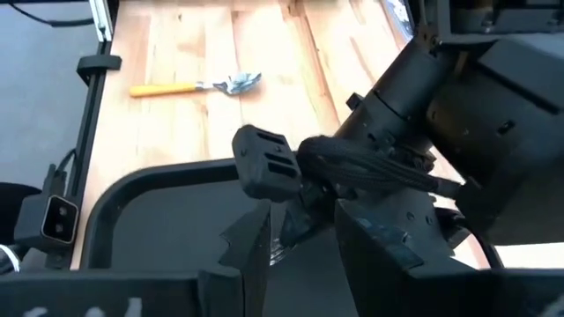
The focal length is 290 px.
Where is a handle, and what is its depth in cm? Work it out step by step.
Position in the image: (145, 91)
Edges: (129, 92), (201, 86)
Apparent size = √((201 − 129)² + (92 − 86)²) = 72 px
Physical size ≈ 10.2 cm
Depth = focal length × physical size / apparent size = 290 × 10.2 / 72 = 41.1 cm
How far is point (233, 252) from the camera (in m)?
0.064
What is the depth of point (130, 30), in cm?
48.8
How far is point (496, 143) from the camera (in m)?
0.108
